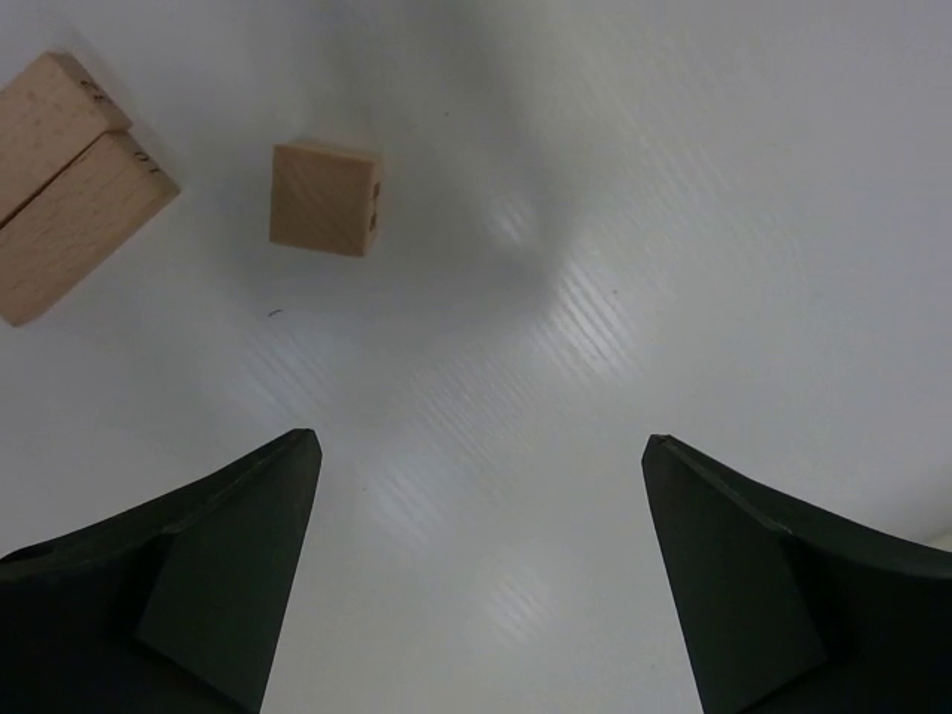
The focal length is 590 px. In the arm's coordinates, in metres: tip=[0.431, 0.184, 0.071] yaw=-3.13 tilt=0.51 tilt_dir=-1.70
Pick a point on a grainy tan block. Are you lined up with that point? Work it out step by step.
Grainy tan block: pixel (113, 186)
Where the gripper would land: (461, 344)
Error right in the image ≈ -0.111 m
Error up in the image ≈ 0.061 m
Image right, in the arm's axes = (cos(yaw), sin(yaw)) = (cos(-3.13), sin(-3.13)) = (-1.000, -0.012)
Image up, in the arm's axes = (-sin(yaw), cos(yaw)) = (0.012, -1.000)
Move = error right · image right + error up · image up = -0.111 · (-1.000, -0.012) + 0.061 · (0.012, -1.000) = (0.112, -0.060) m
Target = tip + move = (0.431, 0.184) + (0.112, -0.060) = (0.543, 0.124) m
Length of the move = √(0.112² + (-0.060)²) = 0.127 m
Lined up (within 0.02 m)? 0.127 ≥ 0.02, so no
